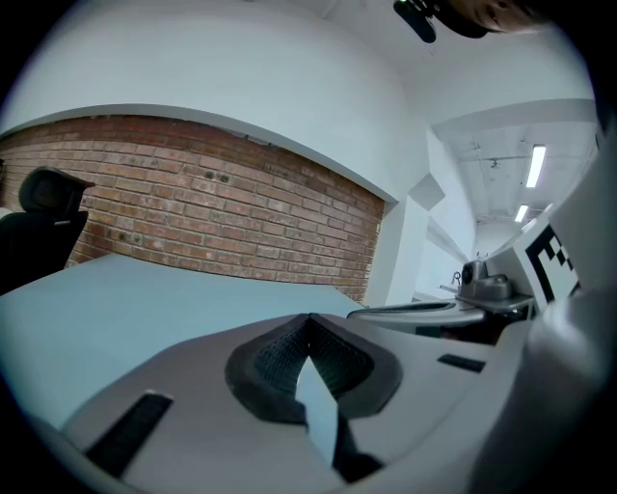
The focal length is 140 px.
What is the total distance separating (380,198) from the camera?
100.0 cm

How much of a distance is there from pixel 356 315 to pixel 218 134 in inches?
32.74

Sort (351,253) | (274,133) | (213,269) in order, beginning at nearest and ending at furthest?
(274,133)
(213,269)
(351,253)

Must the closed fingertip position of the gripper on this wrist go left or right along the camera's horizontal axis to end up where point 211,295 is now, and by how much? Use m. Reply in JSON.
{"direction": "left", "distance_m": 0.327}

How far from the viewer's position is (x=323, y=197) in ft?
2.59

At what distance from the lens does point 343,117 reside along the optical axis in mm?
631

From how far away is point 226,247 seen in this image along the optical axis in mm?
603

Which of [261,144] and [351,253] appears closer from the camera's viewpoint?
[261,144]

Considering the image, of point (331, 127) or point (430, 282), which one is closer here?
point (331, 127)

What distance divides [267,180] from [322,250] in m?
0.47

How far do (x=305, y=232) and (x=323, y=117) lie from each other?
60.3 centimetres

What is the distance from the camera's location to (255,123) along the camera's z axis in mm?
467

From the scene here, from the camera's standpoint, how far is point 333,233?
842 millimetres

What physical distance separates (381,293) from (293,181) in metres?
0.90

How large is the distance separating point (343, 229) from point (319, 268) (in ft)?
0.93

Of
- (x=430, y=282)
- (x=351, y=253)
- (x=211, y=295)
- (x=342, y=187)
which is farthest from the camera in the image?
(x=430, y=282)

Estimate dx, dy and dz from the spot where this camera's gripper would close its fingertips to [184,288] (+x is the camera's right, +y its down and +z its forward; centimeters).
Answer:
(-41.9, 9.4, 27.8)

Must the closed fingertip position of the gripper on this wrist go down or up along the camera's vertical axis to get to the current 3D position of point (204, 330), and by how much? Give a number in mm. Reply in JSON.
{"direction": "down", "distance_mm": 142}

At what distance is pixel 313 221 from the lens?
0.78m

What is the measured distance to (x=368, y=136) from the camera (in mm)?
721

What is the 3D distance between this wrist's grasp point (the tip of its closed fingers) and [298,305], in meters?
0.45

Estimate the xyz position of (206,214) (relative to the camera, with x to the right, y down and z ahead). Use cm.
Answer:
(-44.0, -13.2, 55.1)

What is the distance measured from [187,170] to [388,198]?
3.806 feet

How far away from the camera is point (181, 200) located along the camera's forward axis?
493 mm

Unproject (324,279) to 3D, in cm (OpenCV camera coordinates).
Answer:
(9.7, 20.6, 85.2)

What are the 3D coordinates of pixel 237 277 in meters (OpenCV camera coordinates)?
(-0.333, 0.154, 0.638)
